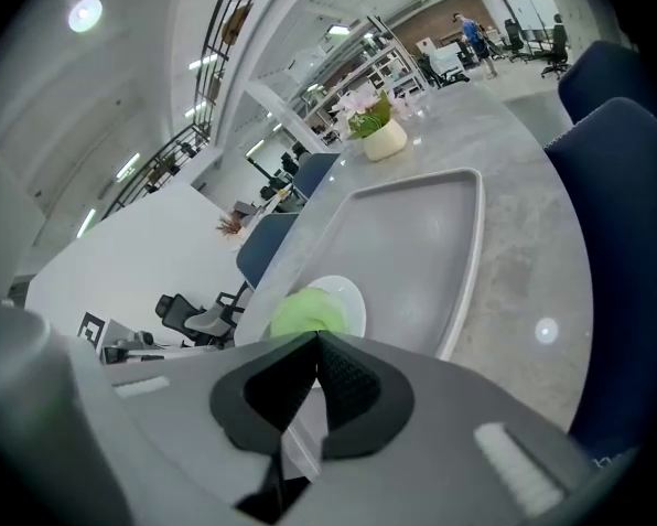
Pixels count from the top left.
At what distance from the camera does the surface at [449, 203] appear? Roughly 19.1 cm.
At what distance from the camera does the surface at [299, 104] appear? Roughly 269.8 cm.
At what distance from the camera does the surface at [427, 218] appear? Roughly 20.8 cm.
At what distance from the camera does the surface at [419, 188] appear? Roughly 24.3 cm.
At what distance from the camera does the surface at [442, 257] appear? Roughly 17.1 cm.
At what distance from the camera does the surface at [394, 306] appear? Roughly 18.8 cm.
